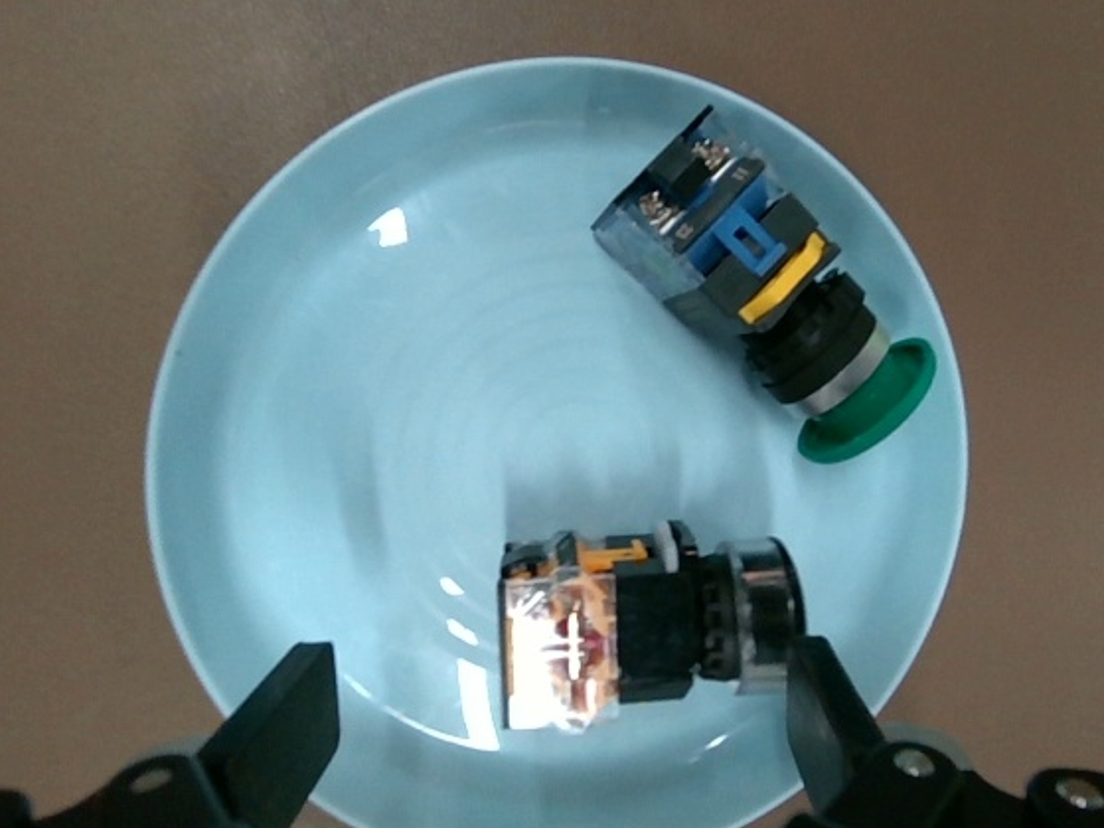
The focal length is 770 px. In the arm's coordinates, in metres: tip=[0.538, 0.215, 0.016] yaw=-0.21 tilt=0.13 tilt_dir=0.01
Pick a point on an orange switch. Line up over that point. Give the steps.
Orange switch: at (619, 625)
Where the gripper would land: (566, 655)
Error right in the picture: about 0.012 m
Error up in the picture: about 0.008 m
Picture right, in the arm's axes = (cos(yaw), sin(yaw)) = (cos(-0.21), sin(-0.21)) = (0.978, -0.208)
Picture up, in the arm's axes = (-sin(yaw), cos(yaw)) = (0.208, 0.978)
Move = error right * picture right + error up * picture up = 0.012 * (0.978, -0.208) + 0.008 * (0.208, 0.978) = (0.013, 0.005) m
Target = tip + move = (0.538, 0.215) + (0.013, 0.005) = (0.551, 0.220) m
Length of the move = sqrt(0.013^2 + 0.005^2) = 0.014 m
Lined up before moving (within 0.02 m)? 0.014 < 0.02, so yes
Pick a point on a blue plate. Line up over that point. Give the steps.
Blue plate: at (332, 417)
Where the gripper would land: (566, 655)
Error right in the picture: about -0.052 m
Error up in the picture: about 0.050 m
Picture right, in the arm's axes = (cos(yaw), sin(yaw)) = (cos(-0.21), sin(-0.21)) = (0.978, -0.208)
Picture up, in the arm's axes = (-sin(yaw), cos(yaw)) = (0.208, 0.978)
Move = error right * picture right + error up * picture up = -0.052 * (0.978, -0.208) + 0.050 * (0.208, 0.978) = (-0.040, 0.060) m
Target = tip + move = (0.538, 0.215) + (-0.040, 0.060) = (0.498, 0.275) m
Length of the move = sqrt((-0.040)^2 + 0.060^2) = 0.072 m
Lined up before moving (within 0.02 m)? 0.072 >= 0.02, so no
